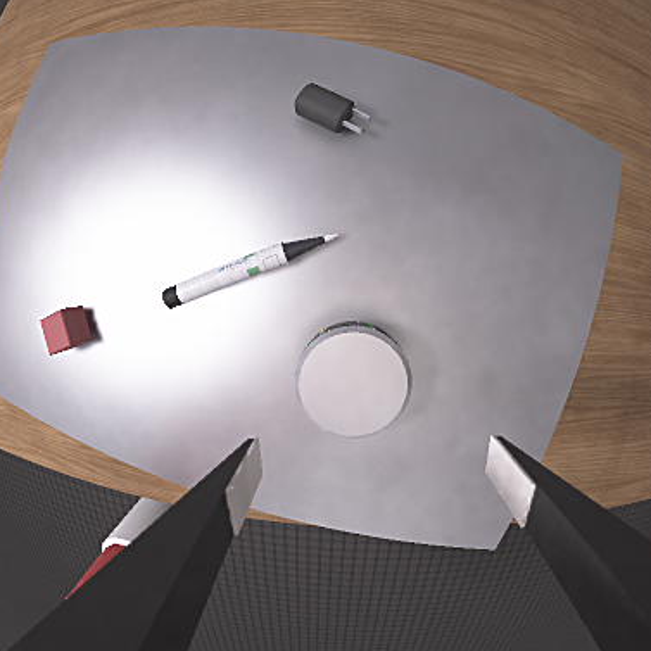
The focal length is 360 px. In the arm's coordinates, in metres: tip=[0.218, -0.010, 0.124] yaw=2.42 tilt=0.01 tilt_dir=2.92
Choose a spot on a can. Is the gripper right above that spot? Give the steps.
Can: at (353, 380)
Where the gripper would land: (363, 376)
Error right in the picture ≈ -0.007 m
Error up in the picture ≈ -0.003 m
Picture right, in the arm's axes = (cos(yaw), sin(yaw)) = (cos(2.42), sin(2.42)) = (-0.751, 0.661)
Picture up, in the arm's axes = (-sin(yaw), cos(yaw)) = (-0.661, -0.751)
Move = error right × picture right + error up × picture up = -0.007 × (-0.751, 0.661) + (-0.003) × (-0.661, -0.751) = (0.007, -0.002) m
Goal = tip + move = (0.218, -0.010) + (0.007, -0.002) = (0.225, -0.012) m
Distance to move = √(0.007² + (-0.002)²) = 0.007 m
Lined up (within 0.02 m)? 0.007 < 0.02, so yes
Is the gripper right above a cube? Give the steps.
Cube: at (66, 328)
Where the gripper would land: (363, 376)
Error right in the picture ≈ -0.255 m
Error up in the picture ≈ 0.034 m
Picture right, in the arm's axes = (cos(yaw), sin(yaw)) = (cos(2.42), sin(2.42)) = (-0.751, 0.661)
Picture up, in the arm's axes = (-sin(yaw), cos(yaw)) = (-0.661, -0.751)
Move = error right × picture right + error up × picture up = -0.255 × (-0.751, 0.661) + 0.034 × (-0.661, -0.751) = (0.169, -0.194) m
Goal = tip + move = (0.218, -0.010) + (0.169, -0.194) = (0.387, -0.204) m
Distance to move = √(0.169² + (-0.194)²) = 0.257 m
Lined up (within 0.02 m)? 0.257 ≥ 0.02, so no
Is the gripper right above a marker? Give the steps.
Marker: at (239, 270)
Where the gripper would land: (363, 376)
Error right in the picture ≈ -0.092 m
Error up in the picture ≈ 0.075 m
Picture right, in the arm's axes = (cos(yaw), sin(yaw)) = (cos(2.42), sin(2.42)) = (-0.751, 0.661)
Picture up, in the arm's axes = (-sin(yaw), cos(yaw)) = (-0.661, -0.751)
Move = error right × picture right + error up × picture up = -0.092 × (-0.751, 0.661) + 0.075 × (-0.661, -0.751) = (0.020, -0.117) m
Goal = tip + move = (0.218, -0.010) + (0.020, -0.117) = (0.238, -0.127) m
Distance to move = √(0.020² + (-0.117)²) = 0.119 m
Lined up (within 0.02 m)? 0.119 ≥ 0.02, so no
